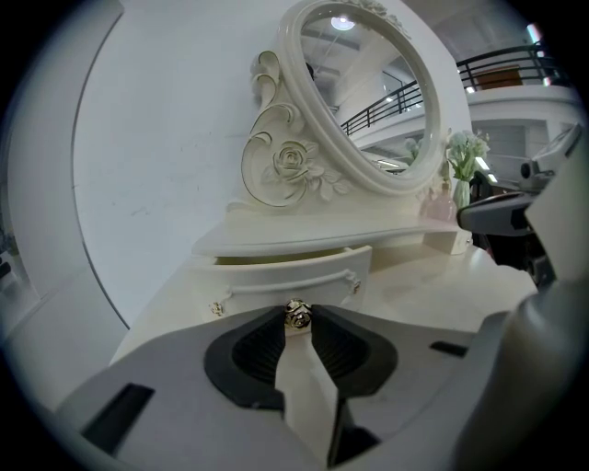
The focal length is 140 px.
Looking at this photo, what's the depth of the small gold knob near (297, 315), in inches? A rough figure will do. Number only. 4
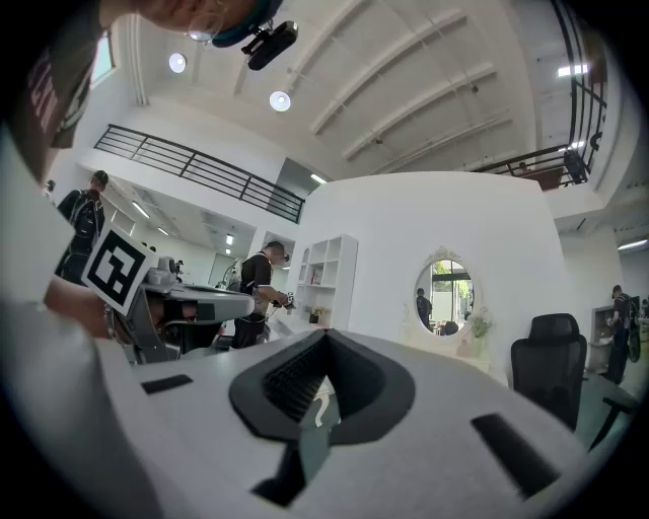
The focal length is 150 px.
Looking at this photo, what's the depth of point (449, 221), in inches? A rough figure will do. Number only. 42
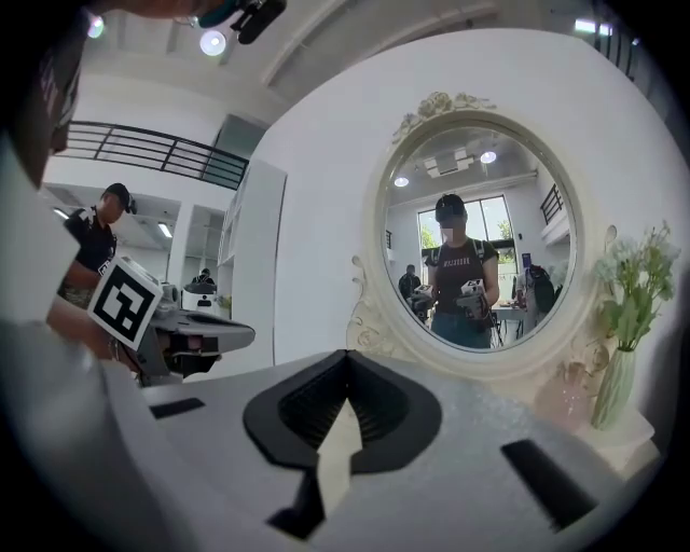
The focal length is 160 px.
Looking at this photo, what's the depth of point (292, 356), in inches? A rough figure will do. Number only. 30
